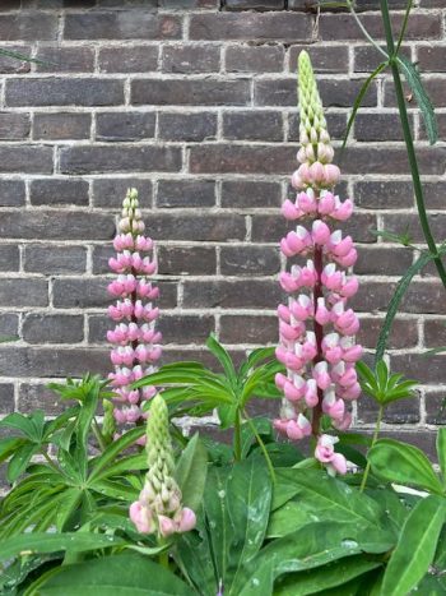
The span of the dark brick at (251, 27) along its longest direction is 0.25 meters.
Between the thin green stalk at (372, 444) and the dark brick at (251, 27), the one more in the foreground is the thin green stalk.
